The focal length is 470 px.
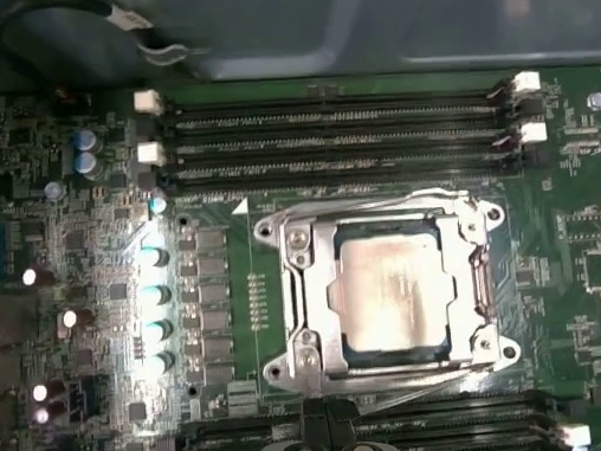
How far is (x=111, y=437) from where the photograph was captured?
174 millimetres

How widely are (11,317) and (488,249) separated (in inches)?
7.05

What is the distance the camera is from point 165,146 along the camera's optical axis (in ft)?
0.583

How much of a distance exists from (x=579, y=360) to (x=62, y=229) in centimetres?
21.4

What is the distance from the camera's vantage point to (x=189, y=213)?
18.7 centimetres

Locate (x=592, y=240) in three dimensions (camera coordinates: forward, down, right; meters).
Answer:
(0.196, 0.006, 0.122)

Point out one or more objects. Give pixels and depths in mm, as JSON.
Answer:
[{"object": "cpu cover", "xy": [312, 307], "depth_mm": 179}]

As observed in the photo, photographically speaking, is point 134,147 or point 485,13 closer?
point 485,13

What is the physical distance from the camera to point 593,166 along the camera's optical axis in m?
0.200

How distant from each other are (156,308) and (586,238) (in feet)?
0.584

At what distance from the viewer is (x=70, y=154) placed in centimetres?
18.7

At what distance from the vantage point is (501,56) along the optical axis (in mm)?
196

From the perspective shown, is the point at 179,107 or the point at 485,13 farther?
the point at 179,107

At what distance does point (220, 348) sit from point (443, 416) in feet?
0.297

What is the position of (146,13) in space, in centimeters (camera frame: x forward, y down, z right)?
(15.4, -6.9, -5.0)

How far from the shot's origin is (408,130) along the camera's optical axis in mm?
195

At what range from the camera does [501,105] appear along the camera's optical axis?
0.193 meters
